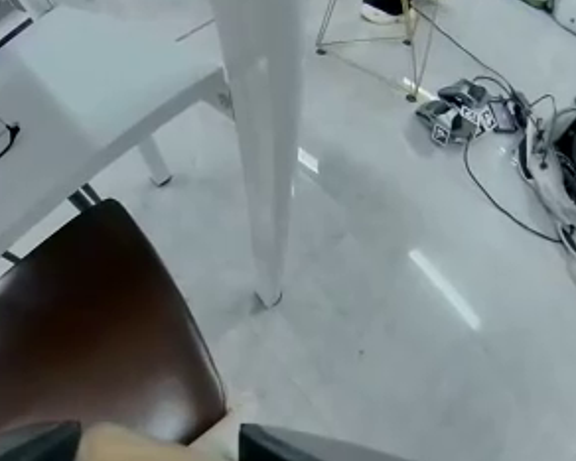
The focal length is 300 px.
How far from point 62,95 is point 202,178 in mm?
664

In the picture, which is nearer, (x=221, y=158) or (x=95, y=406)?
(x=95, y=406)

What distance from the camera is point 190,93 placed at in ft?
0.715

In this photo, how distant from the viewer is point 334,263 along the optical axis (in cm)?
77.2

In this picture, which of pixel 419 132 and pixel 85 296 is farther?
pixel 419 132

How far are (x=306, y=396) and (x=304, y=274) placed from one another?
0.931 ft

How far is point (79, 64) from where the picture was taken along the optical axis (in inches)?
9.61

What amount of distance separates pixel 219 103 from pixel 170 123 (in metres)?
0.850

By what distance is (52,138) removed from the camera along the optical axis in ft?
0.635

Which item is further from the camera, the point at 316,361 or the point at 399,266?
the point at 399,266

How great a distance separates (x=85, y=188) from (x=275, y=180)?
0.715 metres

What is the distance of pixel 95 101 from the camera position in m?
0.212

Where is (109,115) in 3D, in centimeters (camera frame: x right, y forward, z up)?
(-13.0, 20.2, 9.7)

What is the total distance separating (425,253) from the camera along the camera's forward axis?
802 millimetres

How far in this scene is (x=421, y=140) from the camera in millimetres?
987

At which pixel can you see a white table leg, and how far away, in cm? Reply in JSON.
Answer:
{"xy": [261, 40], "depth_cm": 18.4}

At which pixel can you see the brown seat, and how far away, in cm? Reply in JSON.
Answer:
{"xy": [77, 337], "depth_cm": 26.7}

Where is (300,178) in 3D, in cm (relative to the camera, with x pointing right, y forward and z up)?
(3.8, 89.1, 14.6)

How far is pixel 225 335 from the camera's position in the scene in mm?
665
